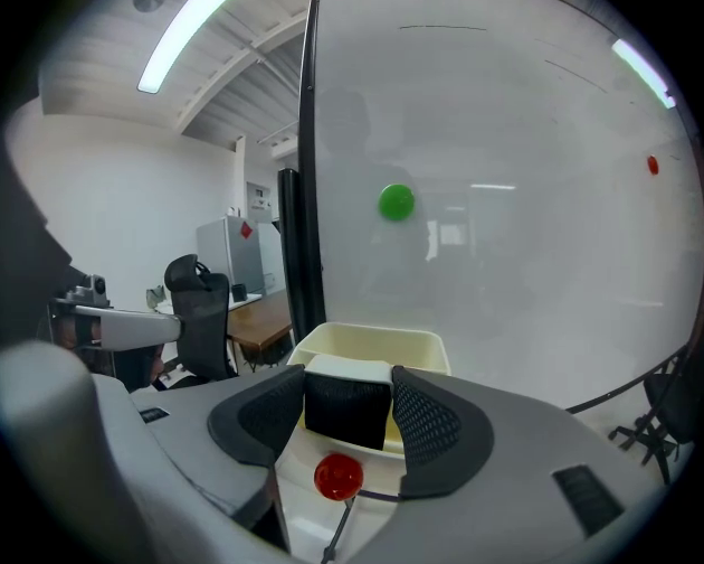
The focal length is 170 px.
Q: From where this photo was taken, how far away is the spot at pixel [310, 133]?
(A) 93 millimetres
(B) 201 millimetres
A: B
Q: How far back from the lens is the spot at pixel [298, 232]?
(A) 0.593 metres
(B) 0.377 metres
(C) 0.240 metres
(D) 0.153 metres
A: C
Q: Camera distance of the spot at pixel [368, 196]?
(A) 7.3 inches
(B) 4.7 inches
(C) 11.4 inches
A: A
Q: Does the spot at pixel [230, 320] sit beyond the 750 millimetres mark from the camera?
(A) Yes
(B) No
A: A
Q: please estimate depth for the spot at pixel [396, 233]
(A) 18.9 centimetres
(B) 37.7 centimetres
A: A
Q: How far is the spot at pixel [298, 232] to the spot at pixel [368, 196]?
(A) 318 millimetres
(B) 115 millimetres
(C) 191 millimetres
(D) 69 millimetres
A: B
